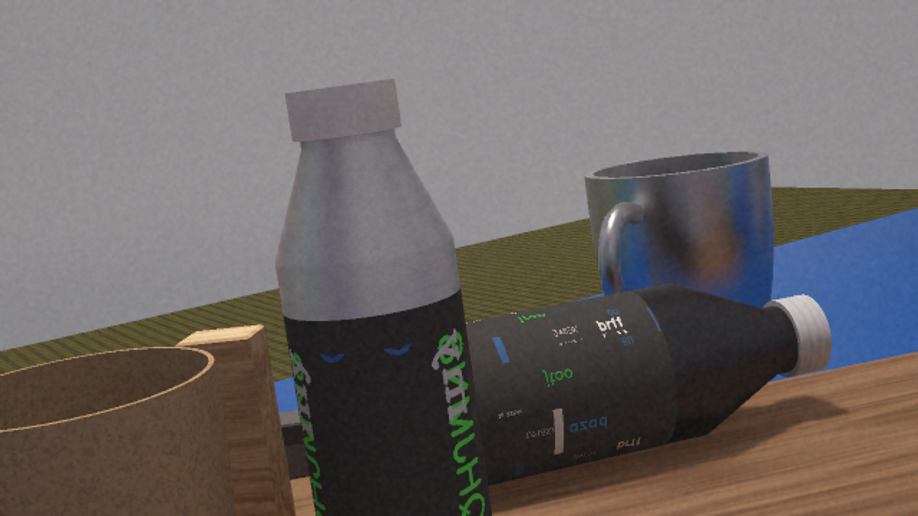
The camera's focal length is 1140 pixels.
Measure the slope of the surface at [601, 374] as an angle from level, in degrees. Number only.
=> 71
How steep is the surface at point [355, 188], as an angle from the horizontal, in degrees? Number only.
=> 68
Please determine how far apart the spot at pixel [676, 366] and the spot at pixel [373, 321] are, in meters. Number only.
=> 0.143
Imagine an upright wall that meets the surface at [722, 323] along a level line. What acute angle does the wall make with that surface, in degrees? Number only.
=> 35
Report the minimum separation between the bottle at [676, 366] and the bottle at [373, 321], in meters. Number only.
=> 0.019
